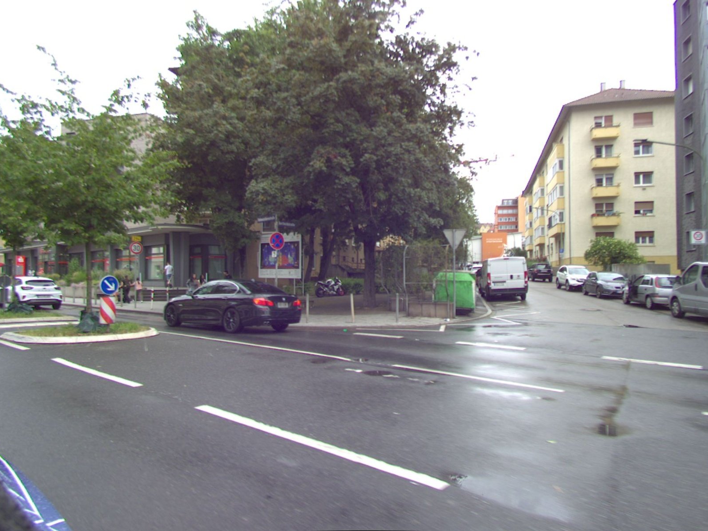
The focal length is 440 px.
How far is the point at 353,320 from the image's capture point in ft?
49.6

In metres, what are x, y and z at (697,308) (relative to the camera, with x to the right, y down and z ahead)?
(11.08, 1.36, 13.84)

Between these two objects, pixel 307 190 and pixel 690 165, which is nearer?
pixel 307 190

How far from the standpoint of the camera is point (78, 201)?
9955mm

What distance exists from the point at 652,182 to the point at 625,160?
3.29 m

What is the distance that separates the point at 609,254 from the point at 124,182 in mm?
39240

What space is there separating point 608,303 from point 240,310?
17.5 m

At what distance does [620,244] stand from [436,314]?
30353mm

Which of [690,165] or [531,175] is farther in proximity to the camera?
[531,175]

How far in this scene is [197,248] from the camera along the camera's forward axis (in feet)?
110

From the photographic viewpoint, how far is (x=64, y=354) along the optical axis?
8258 millimetres

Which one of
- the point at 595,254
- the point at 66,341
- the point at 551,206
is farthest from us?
the point at 551,206

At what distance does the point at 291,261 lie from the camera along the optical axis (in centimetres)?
1990

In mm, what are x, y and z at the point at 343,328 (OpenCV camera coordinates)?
(-299, 1852, 13443)

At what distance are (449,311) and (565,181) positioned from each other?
41.4 metres

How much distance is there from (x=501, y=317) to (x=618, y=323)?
12.3 ft

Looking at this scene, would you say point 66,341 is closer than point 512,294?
Yes

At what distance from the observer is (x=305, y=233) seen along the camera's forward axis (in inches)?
680

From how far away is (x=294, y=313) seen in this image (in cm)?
1158

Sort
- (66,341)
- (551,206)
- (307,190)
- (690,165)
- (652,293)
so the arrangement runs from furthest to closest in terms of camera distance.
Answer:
1. (551,206)
2. (690,165)
3. (652,293)
4. (307,190)
5. (66,341)

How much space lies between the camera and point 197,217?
2334cm

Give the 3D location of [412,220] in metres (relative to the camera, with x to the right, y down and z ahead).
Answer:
(2.07, -1.55, 15.58)

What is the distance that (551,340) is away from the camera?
981 centimetres
